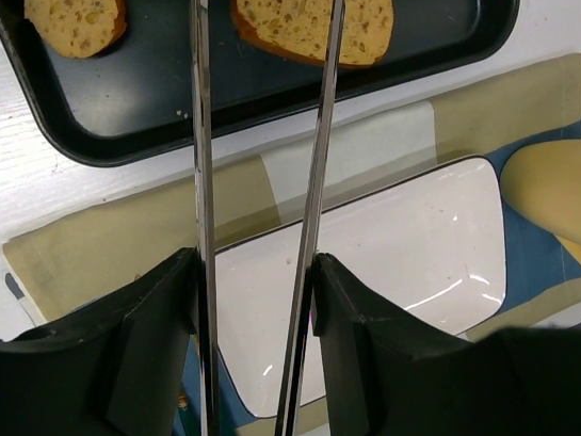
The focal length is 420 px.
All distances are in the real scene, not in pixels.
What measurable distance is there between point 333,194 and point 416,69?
109 mm

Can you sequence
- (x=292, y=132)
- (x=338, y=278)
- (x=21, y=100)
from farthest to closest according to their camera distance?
(x=292, y=132) → (x=21, y=100) → (x=338, y=278)

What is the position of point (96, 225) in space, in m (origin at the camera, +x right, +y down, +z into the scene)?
(-0.129, 0.005, 0.272)

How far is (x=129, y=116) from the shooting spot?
0.267m

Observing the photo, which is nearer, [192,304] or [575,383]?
[575,383]

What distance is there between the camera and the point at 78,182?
268 mm

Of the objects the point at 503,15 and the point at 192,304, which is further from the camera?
the point at 503,15

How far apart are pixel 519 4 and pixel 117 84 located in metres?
0.292

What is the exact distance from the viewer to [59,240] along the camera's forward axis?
0.870 feet

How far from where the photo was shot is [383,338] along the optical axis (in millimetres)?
73

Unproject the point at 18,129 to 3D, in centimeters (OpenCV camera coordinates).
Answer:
(-16.9, -5.5, 25.0)

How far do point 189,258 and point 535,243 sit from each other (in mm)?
376

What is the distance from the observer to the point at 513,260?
39.8cm

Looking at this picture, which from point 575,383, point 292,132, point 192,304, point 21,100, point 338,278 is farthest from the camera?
point 292,132

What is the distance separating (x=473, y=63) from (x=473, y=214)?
0.122 meters

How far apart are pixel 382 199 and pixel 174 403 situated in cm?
23.3

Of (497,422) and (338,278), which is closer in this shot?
(497,422)

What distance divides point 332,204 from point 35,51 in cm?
21.8

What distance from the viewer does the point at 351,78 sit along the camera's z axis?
0.299 meters

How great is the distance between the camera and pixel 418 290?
36.7cm

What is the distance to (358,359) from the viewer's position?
7.3 centimetres

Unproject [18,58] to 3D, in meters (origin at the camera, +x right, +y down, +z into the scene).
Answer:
(-0.150, -0.088, 0.220)

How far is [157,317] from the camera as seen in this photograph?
0.100 metres
